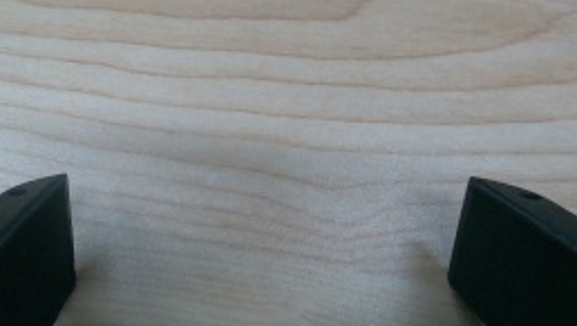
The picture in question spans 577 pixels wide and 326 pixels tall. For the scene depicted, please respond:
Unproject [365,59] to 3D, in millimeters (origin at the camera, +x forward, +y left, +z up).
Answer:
(136, -20, 28)

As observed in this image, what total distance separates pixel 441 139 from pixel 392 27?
0.036 m

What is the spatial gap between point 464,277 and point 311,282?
0.101 ft

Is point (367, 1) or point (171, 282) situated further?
point (367, 1)

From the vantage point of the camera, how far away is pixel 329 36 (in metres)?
0.139

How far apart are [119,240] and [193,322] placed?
25mm

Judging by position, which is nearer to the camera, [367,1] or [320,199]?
[320,199]

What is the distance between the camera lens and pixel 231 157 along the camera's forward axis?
119 millimetres

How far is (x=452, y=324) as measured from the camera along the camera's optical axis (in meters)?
0.110

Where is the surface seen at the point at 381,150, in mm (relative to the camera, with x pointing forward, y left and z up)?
(125, -22, 3)

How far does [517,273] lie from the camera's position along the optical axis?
8.2cm

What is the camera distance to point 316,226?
0.115m

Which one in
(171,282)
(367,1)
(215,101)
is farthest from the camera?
(367,1)

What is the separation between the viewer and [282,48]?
0.135 metres

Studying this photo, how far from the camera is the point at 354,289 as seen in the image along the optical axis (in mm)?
110

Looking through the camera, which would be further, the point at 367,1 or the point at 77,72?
the point at 367,1

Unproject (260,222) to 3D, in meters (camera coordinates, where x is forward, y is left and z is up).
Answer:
(0.113, 0.007, -0.014)

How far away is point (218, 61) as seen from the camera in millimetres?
131

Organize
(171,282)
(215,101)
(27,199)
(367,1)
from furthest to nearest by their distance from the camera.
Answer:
(367,1) > (215,101) > (171,282) > (27,199)

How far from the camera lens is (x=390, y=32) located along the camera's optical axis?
0.142m

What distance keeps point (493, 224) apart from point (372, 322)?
3.6 cm

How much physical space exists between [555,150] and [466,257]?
0.054m
